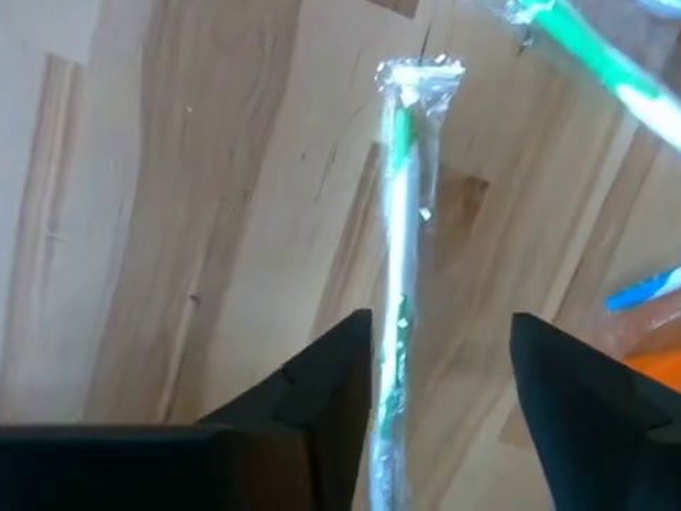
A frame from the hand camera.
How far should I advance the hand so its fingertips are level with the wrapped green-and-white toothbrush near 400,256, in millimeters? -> About 49mm along the axis.
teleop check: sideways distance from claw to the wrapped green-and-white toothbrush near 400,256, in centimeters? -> Best guess: 1.0cm to the left.
